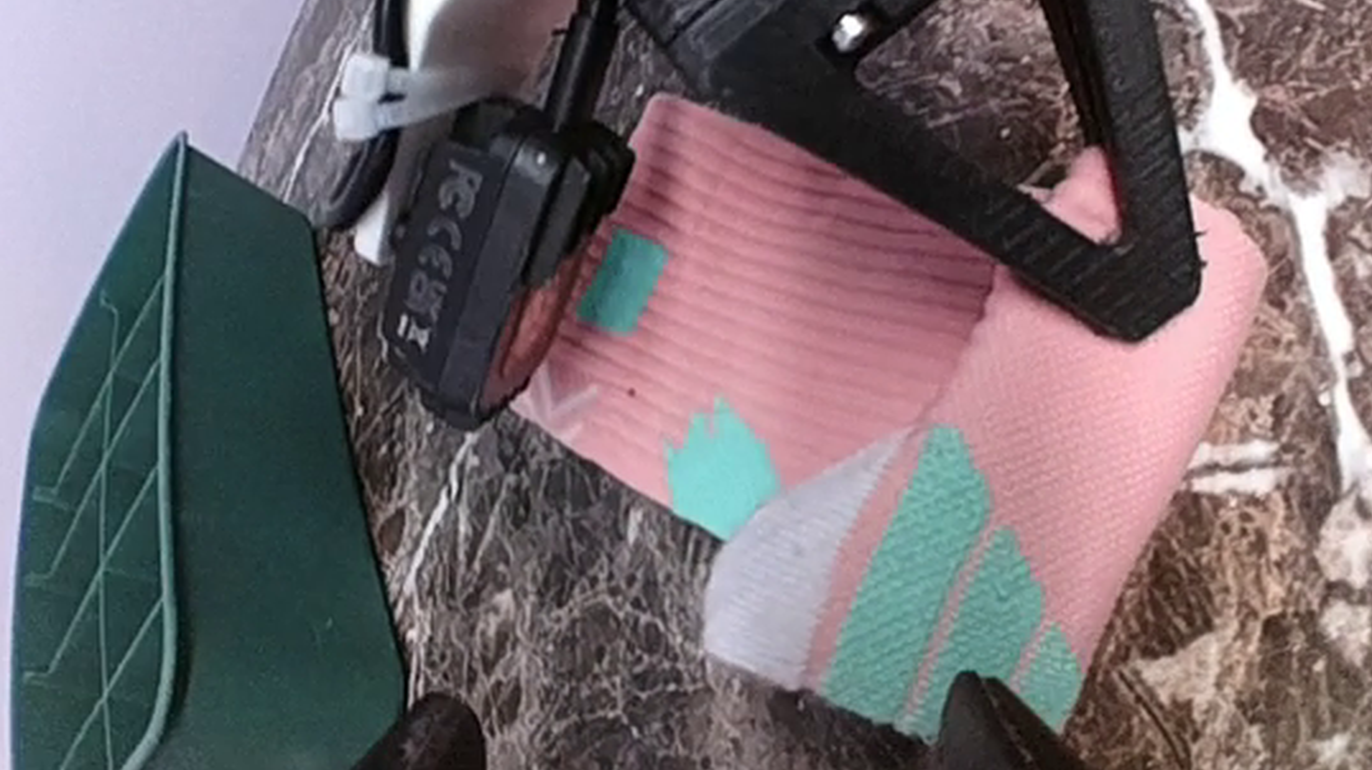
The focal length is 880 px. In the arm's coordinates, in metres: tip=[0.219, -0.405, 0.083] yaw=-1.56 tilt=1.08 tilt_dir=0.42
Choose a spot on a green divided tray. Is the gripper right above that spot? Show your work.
Green divided tray: pixel (207, 661)
Going straight down, the gripper lands at: (828, 727)
Gap right in the image ≈ -0.162 m
Gap up in the image ≈ 0.008 m
Image right, in the arm's axes = (cos(yaw), sin(yaw)) = (cos(-1.56), sin(-1.56)) = (0.011, -1.000)
Image up, in the arm's axes = (-sin(yaw), cos(yaw)) = (1.000, 0.011)
Move = gap right * image right + gap up * image up = -0.162 * (0.011, -1.000) + 0.008 * (1.000, 0.011) = (0.006, 0.162) m
Goal = tip + move = (0.219, -0.405) + (0.006, 0.162) = (0.225, -0.243) m
Distance to move = sqrt(0.006^2 + 0.162^2) = 0.162 m
Lined up (within 0.02 m)? 0.162 >= 0.02, so no
